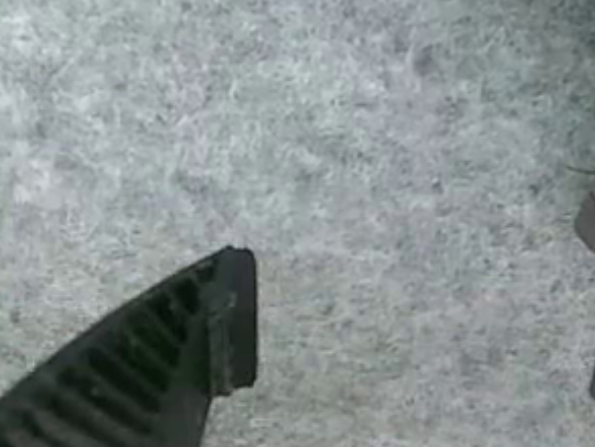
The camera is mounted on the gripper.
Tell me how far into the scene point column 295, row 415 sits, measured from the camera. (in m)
About 0.222 m.
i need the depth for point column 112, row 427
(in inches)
About 4.0 in.
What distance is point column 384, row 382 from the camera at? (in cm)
About 21.6 cm.
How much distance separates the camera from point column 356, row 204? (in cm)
About 19.1 cm.
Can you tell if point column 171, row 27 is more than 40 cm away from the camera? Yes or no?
No.
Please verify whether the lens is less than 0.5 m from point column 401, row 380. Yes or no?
Yes.
